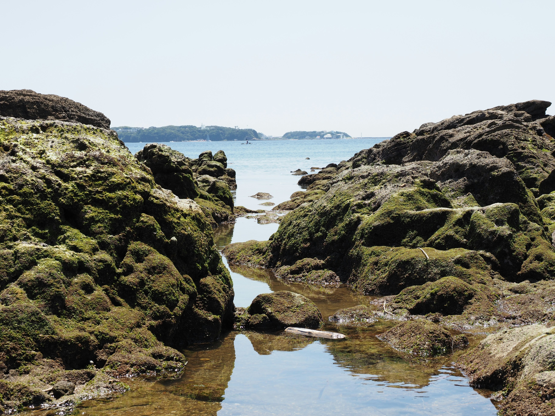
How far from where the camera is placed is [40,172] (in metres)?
10.2

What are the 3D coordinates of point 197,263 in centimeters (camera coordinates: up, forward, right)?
(-129, 1170, -186)

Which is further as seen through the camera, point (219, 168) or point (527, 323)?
point (219, 168)

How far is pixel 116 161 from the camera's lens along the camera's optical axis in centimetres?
1135

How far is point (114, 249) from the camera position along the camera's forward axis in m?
10.2

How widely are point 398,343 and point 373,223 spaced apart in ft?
22.0

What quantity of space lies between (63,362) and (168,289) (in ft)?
8.56

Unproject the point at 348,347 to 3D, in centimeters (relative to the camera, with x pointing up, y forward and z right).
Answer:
(-298, 1078, 151)

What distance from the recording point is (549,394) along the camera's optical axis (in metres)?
6.84

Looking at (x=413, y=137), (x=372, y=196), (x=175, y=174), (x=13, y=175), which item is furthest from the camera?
(x=413, y=137)

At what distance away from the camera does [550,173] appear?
2239 cm

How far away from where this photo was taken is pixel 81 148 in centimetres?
1118

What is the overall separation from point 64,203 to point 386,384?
7069mm

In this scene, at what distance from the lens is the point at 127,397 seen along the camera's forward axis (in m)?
7.89

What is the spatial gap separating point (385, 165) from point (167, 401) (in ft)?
51.3

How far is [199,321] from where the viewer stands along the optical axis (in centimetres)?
1105

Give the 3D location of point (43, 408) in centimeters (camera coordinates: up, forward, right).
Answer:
(-287, 725, -335)

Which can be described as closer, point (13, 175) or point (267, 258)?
point (13, 175)

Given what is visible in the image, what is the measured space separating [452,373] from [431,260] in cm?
551

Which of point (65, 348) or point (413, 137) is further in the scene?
point (413, 137)

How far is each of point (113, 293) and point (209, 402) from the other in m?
3.06

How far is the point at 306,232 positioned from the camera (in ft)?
64.0

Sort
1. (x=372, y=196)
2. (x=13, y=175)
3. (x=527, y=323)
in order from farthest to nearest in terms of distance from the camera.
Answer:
(x=372, y=196)
(x=527, y=323)
(x=13, y=175)
